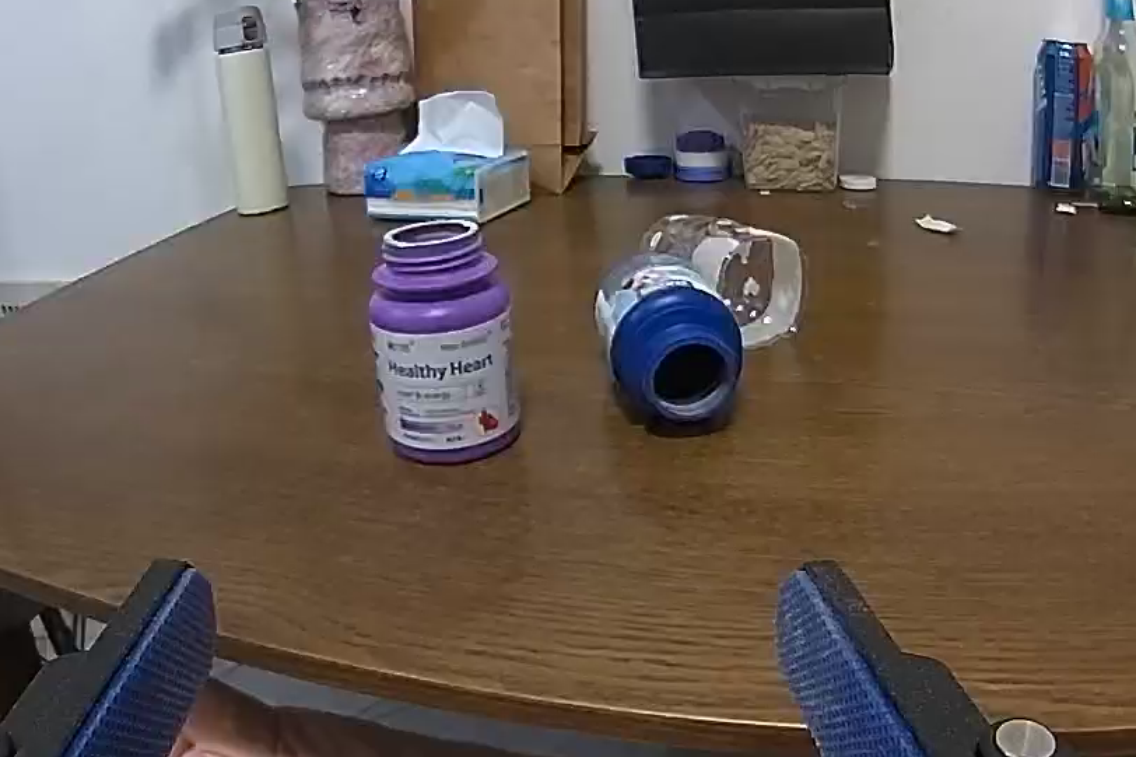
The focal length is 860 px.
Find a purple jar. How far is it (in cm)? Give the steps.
Pixel: (444, 350)
Edges: (372, 347), (512, 335)
Size in the image = sqrt((512 - 372)^2 + (347 - 335)^2) = 141 px
True size ≈ 6.1 cm
Distance = focal length * true size / size in the image = 860 * 6.1 / 141 = 37.2 cm
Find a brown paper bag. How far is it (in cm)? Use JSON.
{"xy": [504, 56], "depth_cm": 89.5}
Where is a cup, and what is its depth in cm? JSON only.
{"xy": [761, 279], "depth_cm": 46.4}
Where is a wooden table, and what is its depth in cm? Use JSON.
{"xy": [931, 504], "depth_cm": 30.6}
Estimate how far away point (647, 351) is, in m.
0.368
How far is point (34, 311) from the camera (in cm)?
67.6
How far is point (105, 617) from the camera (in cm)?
29.6
